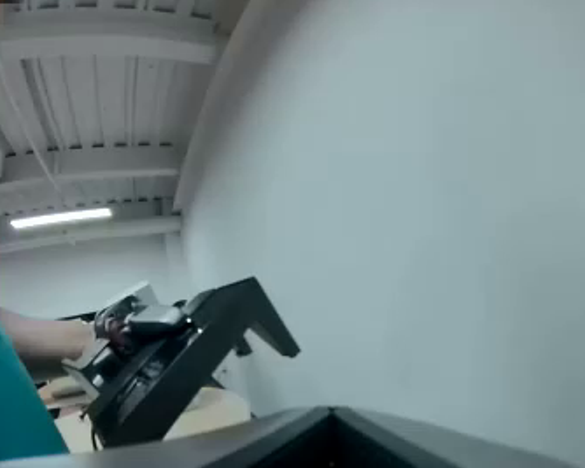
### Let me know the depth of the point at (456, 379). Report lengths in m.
0.533 m

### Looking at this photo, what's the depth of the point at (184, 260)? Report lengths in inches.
154.1 in

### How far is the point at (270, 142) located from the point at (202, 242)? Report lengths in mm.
1638 mm

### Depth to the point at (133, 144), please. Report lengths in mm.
2679 mm

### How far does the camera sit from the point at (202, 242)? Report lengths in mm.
2638 mm

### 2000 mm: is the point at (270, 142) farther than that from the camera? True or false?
false

